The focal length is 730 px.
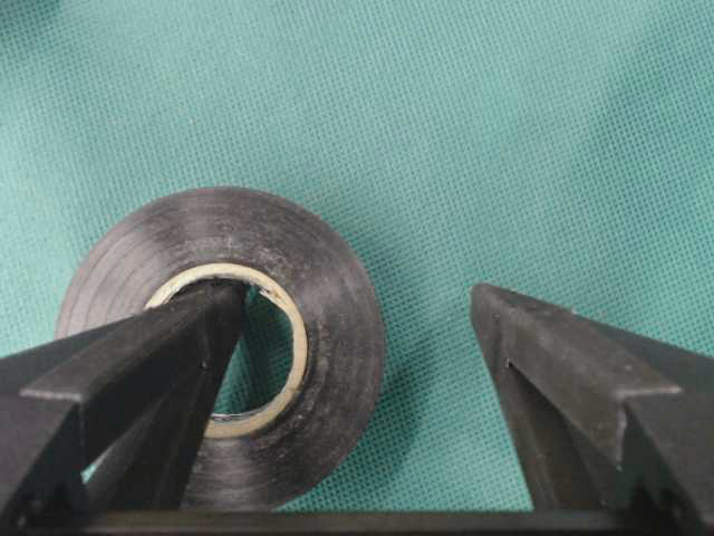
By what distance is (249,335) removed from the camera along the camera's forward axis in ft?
0.56

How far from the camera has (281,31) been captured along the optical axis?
0.586 ft

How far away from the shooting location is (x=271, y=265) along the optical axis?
0.515ft

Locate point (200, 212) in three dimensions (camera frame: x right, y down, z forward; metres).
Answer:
(-0.033, -0.014, 0.157)

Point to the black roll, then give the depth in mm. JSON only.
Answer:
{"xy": [341, 324], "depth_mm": 157}

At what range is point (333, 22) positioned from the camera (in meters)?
0.18

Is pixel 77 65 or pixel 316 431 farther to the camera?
pixel 77 65

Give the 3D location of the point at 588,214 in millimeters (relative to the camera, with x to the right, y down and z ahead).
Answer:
(58, -16, 178)

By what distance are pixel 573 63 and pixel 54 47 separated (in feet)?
0.42

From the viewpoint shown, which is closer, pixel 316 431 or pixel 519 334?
pixel 519 334

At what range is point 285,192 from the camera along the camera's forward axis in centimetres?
17.5

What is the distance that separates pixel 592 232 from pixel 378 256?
0.05 metres

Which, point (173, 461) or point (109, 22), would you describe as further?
point (109, 22)

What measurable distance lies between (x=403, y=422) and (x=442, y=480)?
1.6cm

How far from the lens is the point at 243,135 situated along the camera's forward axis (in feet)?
0.58

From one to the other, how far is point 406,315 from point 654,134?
77 mm

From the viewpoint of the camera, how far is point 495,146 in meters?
0.18

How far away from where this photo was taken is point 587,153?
17.9 centimetres
